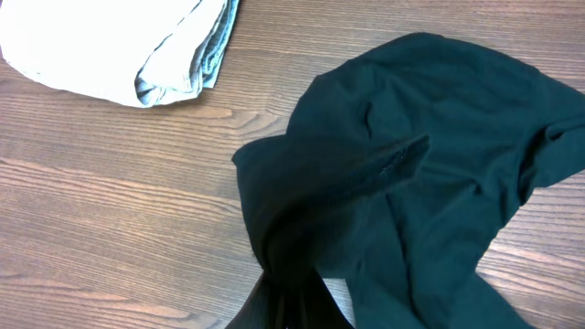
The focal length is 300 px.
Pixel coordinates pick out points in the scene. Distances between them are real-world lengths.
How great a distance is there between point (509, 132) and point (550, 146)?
44 millimetres

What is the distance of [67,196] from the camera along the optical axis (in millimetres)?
434

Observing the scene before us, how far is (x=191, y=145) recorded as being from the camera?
16.45 inches

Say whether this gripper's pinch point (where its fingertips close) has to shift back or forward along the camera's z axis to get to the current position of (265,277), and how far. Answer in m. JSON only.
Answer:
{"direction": "back", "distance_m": 0.019}

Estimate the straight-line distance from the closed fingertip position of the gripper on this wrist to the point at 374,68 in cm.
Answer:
32.1

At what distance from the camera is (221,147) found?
1.355 feet

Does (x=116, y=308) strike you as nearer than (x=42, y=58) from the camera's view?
No

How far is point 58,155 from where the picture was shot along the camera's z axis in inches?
17.34

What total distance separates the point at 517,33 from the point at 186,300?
1.843 feet

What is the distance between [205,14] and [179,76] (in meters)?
0.080

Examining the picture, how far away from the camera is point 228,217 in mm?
405

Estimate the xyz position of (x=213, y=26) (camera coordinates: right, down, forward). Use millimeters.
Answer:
(-92, -160, 339)

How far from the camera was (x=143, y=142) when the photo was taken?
427 mm

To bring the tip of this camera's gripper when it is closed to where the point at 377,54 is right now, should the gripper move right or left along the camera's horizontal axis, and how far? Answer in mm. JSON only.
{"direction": "right", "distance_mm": 106}

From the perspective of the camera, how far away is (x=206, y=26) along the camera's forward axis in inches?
13.21

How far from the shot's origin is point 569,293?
13.82 inches

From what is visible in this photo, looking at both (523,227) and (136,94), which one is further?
(523,227)

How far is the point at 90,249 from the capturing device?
0.424 m

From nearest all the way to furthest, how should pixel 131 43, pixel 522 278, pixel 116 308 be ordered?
pixel 131 43
pixel 522 278
pixel 116 308

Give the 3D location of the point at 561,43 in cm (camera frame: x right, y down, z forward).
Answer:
(33.9, -15.4, 37.2)

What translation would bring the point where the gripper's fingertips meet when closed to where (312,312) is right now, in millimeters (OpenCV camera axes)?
(5, -4, -35)

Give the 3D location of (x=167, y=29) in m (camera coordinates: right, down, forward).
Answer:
(-0.143, -0.154, 0.334)

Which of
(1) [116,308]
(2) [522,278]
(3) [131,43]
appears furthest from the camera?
(1) [116,308]

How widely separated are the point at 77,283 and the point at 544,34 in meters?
0.718

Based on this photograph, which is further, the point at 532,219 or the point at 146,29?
the point at 532,219

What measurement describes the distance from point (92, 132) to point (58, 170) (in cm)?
7.8

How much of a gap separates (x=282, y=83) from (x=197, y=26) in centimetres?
12.8
